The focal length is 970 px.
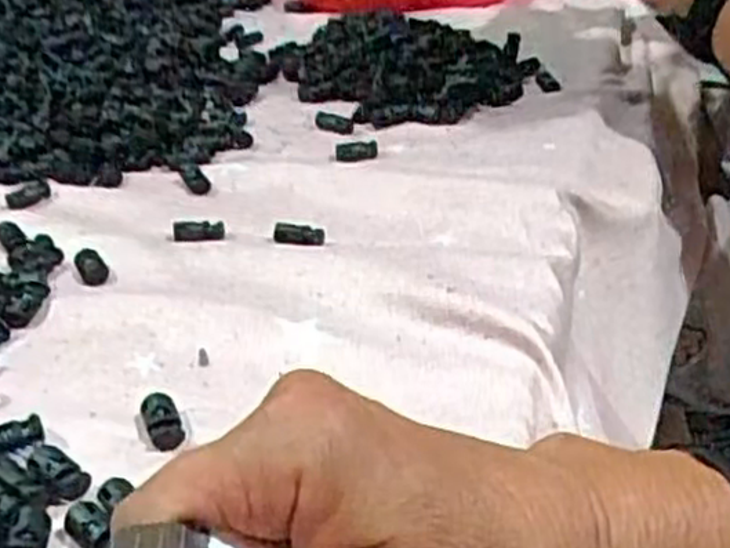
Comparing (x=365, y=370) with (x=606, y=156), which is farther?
(x=606, y=156)

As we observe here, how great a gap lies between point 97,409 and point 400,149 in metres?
0.292

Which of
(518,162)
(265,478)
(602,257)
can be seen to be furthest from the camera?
(518,162)

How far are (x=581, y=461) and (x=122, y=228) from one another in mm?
346

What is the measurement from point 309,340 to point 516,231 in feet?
0.454

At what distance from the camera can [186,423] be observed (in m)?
0.388

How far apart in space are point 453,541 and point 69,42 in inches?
23.08

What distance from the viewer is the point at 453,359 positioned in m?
0.416

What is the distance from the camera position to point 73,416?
39.2 cm

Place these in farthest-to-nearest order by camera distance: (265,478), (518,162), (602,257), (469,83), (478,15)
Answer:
(478,15) → (469,83) → (518,162) → (602,257) → (265,478)

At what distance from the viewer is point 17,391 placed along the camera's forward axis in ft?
1.345

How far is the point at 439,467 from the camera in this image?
0.222 meters

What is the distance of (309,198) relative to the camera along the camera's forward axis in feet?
1.799

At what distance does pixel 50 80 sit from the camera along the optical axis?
2.178ft

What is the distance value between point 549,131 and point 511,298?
215mm

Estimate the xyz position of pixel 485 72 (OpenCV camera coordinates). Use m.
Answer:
(0.086, -0.143, 0.698)

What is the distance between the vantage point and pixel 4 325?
451 mm

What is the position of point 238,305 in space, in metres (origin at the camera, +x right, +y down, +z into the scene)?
(-0.060, 0.015, 0.454)

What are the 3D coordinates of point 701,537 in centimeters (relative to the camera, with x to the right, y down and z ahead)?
(8.5, 6.6, 24.1)

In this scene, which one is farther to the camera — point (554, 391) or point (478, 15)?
point (478, 15)

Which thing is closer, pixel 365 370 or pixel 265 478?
pixel 265 478

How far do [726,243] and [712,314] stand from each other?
4.9 centimetres

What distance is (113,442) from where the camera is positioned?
15.02 inches
